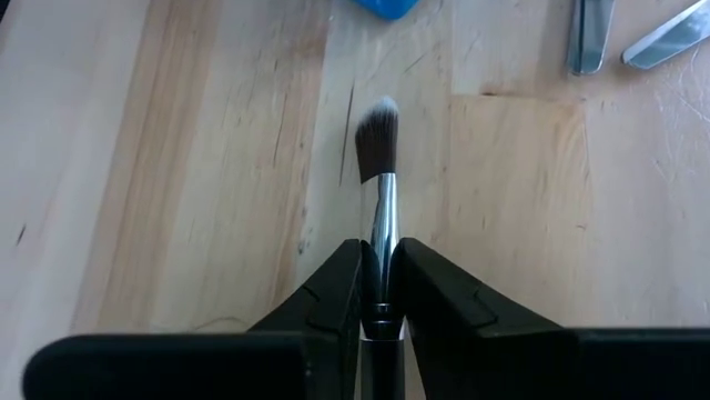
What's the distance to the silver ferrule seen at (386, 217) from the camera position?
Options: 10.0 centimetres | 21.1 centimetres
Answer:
10.0 centimetres
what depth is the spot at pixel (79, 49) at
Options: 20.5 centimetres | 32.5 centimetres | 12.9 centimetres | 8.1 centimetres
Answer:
12.9 centimetres
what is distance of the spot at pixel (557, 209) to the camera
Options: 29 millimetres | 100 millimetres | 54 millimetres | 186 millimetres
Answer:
100 millimetres
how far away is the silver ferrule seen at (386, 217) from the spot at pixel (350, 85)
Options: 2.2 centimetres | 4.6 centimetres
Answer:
4.6 centimetres
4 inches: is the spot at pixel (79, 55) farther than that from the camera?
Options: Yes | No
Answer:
Yes
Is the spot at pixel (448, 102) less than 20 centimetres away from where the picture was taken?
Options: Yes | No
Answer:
Yes
